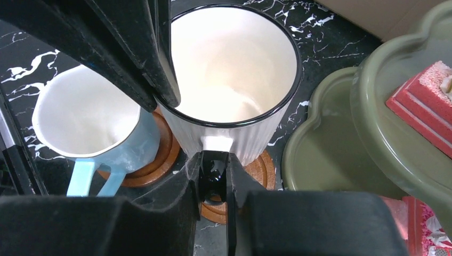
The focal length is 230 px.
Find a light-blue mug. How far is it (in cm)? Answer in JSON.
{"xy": [85, 108], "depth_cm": 18.7}
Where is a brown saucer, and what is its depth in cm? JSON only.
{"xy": [259, 169], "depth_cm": 28.0}
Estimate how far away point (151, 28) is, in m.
0.088
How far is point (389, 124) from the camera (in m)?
0.171
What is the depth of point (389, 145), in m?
0.155
